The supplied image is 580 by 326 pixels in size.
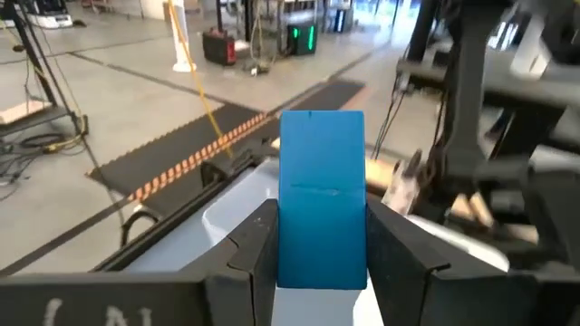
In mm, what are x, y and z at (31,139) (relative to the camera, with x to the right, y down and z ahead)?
(-1926, -199, 2142)

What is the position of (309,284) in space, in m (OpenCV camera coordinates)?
(0.005, 0.038, 0.093)

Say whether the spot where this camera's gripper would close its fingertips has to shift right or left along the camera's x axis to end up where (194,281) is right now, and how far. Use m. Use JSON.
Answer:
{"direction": "left", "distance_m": 0.022}

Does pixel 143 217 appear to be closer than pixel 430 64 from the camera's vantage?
No

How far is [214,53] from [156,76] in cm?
80.4

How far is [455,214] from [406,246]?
1.672 feet

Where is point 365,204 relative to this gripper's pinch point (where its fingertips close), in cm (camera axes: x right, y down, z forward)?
(1.5, -0.6, -1.0)

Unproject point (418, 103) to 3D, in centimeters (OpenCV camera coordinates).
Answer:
(134.0, -66.4, 311.6)

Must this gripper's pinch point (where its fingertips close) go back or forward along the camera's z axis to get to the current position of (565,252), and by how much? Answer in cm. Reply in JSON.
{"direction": "forward", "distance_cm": 4.7}

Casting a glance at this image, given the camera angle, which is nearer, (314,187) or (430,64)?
(314,187)

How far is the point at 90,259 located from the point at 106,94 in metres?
2.125

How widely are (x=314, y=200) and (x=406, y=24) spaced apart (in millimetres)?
5669

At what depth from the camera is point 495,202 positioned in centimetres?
21.3

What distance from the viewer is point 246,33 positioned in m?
4.170

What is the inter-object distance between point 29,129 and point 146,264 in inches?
102.41

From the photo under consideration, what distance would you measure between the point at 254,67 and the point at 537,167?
3.738 meters

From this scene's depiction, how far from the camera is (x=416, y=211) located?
0.510 meters

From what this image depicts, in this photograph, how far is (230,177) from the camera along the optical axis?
575mm

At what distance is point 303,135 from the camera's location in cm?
10.1

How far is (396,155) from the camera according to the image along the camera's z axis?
7.481ft

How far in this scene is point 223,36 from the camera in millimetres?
3578

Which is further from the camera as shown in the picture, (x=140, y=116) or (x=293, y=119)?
(x=140, y=116)

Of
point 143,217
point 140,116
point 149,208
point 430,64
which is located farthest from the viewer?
point 140,116

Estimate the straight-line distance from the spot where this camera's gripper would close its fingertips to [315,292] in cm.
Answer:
33.1

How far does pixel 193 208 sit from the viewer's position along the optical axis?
0.511 m

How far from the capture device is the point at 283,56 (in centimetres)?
421.2

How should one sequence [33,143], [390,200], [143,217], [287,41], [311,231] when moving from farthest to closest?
[287,41] > [33,143] > [143,217] > [390,200] > [311,231]
